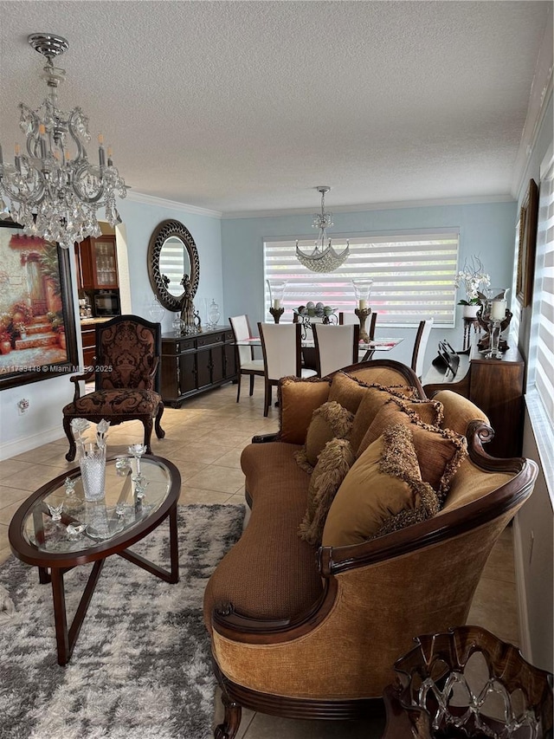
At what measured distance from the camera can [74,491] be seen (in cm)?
247

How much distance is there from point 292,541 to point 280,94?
225 centimetres

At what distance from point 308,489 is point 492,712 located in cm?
100

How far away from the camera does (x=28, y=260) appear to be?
434cm

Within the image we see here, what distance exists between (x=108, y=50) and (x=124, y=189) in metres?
0.68

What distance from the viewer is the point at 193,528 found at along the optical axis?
294cm

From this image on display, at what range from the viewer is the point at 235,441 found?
4598 millimetres

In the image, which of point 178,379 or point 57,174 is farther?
point 178,379

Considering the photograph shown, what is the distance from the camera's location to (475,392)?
2.97 metres

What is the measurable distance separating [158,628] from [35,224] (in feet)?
6.55

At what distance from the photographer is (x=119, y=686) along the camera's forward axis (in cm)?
181

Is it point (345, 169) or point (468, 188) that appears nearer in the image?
point (345, 169)

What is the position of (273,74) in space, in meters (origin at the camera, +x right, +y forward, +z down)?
(-0.02, 2.42, -1.41)

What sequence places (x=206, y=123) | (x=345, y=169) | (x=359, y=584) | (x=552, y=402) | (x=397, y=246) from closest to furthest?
(x=359, y=584), (x=552, y=402), (x=206, y=123), (x=345, y=169), (x=397, y=246)

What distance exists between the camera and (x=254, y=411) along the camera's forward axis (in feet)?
18.6

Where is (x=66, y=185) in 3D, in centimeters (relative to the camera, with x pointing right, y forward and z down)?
(-104, 250, -91)

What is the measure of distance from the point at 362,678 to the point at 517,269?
4.37m

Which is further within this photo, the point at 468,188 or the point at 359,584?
the point at 468,188

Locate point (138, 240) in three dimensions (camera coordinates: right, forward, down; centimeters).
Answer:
(-160, 589, -150)

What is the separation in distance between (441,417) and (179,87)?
6.79ft

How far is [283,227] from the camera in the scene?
7.37m

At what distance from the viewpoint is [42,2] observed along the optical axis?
177cm

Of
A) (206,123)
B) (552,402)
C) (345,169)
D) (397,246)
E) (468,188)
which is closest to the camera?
(552,402)
